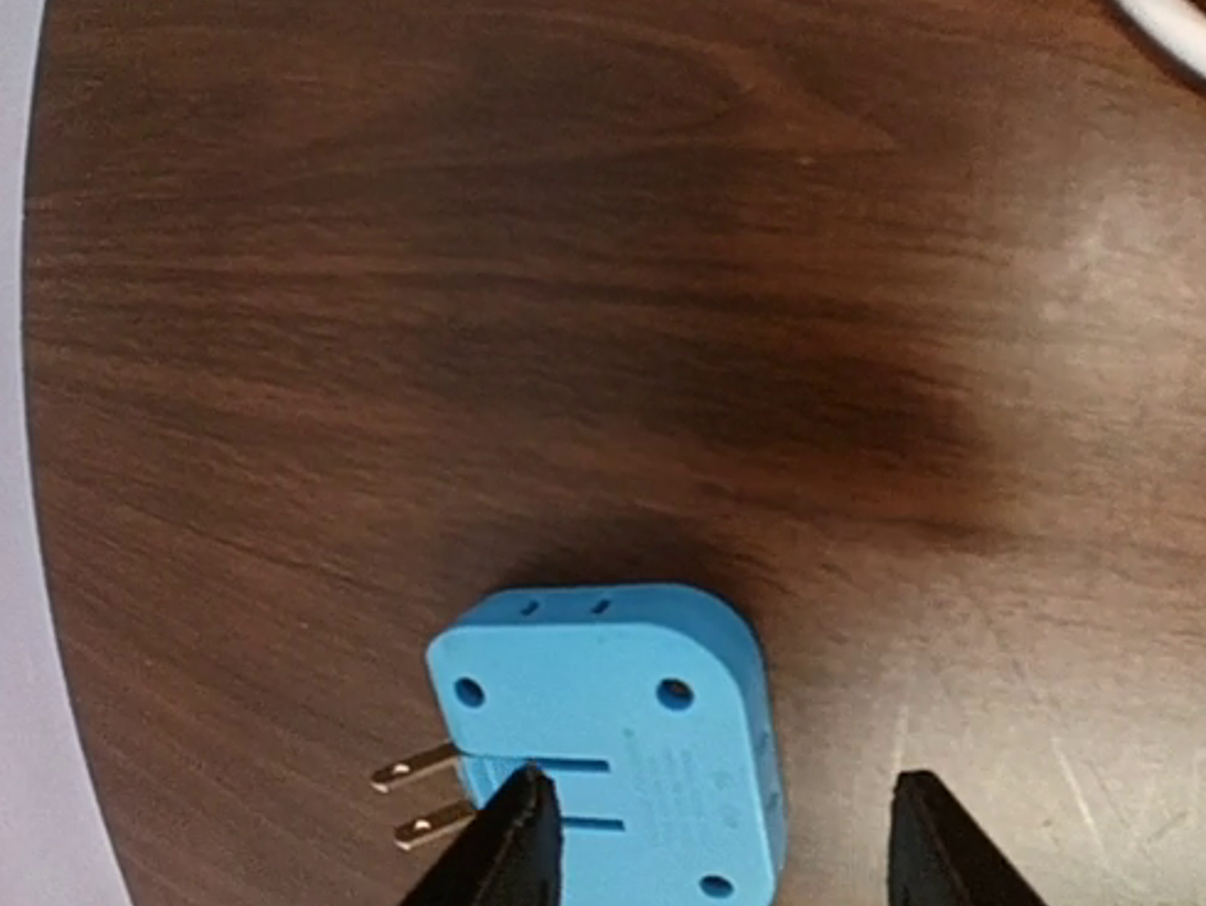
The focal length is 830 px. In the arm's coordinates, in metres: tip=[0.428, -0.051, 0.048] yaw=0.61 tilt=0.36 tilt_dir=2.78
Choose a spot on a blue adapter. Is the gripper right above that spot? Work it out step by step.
Blue adapter: pixel (611, 749)
Going straight down, the gripper lands at: (760, 711)
Offset right in the image ≈ -0.024 m
Offset up in the image ≈ -0.009 m
Image right, in the arm's axes = (cos(yaw), sin(yaw)) = (cos(0.61), sin(0.61)) = (0.820, 0.573)
Image up, in the arm's axes = (-sin(yaw), cos(yaw)) = (-0.573, 0.820)
Move = offset right × image right + offset up × image up = -0.024 × (0.820, 0.573) + (-0.009) × (-0.573, 0.820) = (-0.015, -0.021) m
Goal = tip + move = (0.428, -0.051) + (-0.015, -0.021) = (0.413, -0.072) m
Length of the move = √((-0.015)² + (-0.021)²) = 0.026 m
Lined up (within 0.02 m)? 0.026 ≥ 0.02, so no
